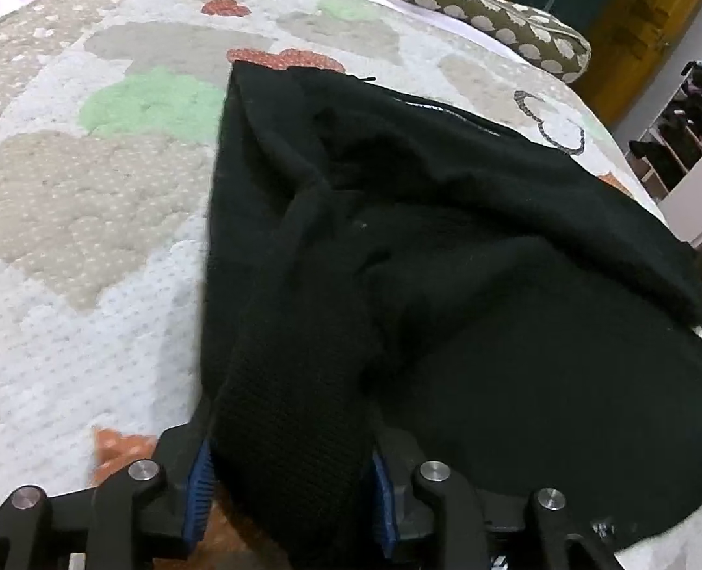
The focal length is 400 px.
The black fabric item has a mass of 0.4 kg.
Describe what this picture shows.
A gripper with two blue-padded jaws is at a piece of black fabric lying on a bed with a light, heart-patterned cover.
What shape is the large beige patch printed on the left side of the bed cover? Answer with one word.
Heart
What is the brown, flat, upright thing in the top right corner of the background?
A wooden door
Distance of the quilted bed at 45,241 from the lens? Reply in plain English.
127 mm from the camera.
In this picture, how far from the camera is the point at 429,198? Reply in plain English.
Its depth is about 196 mm.
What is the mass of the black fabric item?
The black fabric item has a mass of 0.4 kg.
